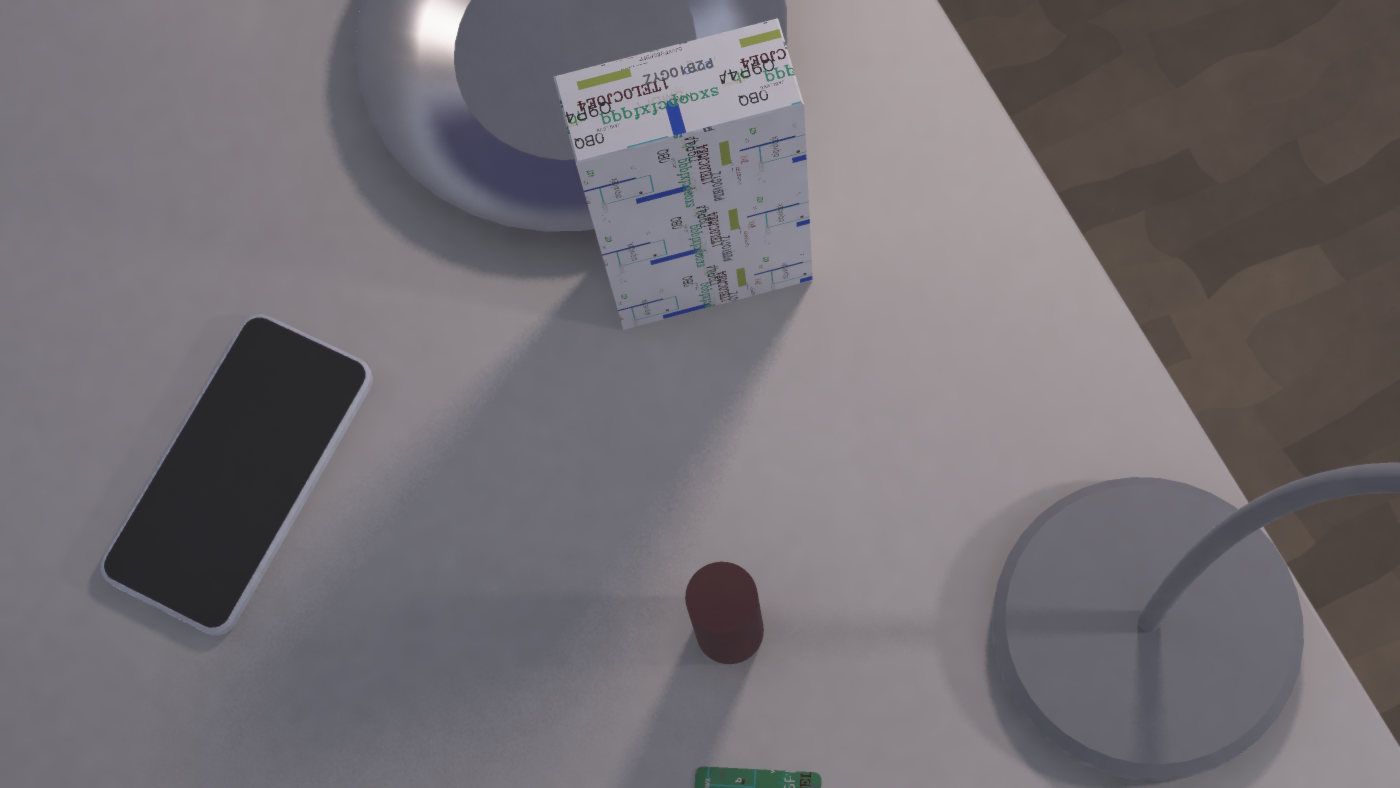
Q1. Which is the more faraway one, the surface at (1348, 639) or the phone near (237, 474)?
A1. surface at (1348, 639)

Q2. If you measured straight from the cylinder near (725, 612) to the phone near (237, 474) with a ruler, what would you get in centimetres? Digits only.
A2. 24.3

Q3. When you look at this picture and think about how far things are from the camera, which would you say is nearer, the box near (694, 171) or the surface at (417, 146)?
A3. box near (694, 171)

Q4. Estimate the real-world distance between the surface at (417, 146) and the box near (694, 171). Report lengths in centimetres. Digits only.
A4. 20.5

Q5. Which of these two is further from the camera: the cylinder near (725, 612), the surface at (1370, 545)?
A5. surface at (1370, 545)

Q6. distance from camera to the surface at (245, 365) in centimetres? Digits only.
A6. 99.9

